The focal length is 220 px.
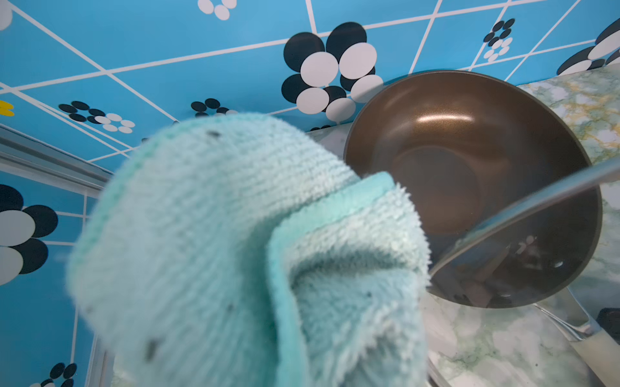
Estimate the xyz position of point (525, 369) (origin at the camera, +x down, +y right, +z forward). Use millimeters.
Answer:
(224, 260, 274)

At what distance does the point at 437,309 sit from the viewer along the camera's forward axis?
1.004ft

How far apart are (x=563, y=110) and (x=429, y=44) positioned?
302 mm

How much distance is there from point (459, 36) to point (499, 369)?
421 mm

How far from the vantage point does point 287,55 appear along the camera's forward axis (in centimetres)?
28.6

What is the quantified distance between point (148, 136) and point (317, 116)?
29.5 cm

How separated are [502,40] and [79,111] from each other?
61.9cm

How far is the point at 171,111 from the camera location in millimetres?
331

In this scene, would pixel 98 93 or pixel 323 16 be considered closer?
pixel 323 16

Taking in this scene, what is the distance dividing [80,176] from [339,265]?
1.735 feet

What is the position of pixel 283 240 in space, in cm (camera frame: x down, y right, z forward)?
(1.4, -1.0, 5.7)

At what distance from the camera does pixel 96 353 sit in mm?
355

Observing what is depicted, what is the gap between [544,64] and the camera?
1.263ft

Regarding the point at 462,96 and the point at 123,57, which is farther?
the point at 462,96

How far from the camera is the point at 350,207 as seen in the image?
0.06 meters

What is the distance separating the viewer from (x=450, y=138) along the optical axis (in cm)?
36.7

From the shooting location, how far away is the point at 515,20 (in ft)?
0.99

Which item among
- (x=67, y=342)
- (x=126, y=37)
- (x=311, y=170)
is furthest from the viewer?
(x=67, y=342)

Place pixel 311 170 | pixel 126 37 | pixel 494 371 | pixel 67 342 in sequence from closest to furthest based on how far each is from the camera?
pixel 311 170
pixel 126 37
pixel 494 371
pixel 67 342

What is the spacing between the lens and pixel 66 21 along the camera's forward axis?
0.21 metres

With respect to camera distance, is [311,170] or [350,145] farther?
[350,145]

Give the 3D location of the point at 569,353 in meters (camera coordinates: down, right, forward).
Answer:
(0.207, 0.317, 0.275)

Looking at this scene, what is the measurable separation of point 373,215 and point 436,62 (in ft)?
1.23
